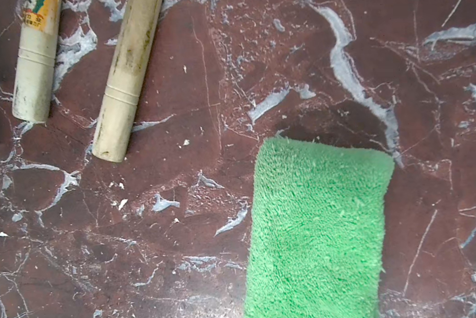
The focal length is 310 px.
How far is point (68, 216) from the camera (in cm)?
28.2
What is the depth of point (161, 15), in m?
0.236
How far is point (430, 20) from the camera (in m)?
0.195
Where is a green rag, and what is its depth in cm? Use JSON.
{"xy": [319, 186], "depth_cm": 16.8}
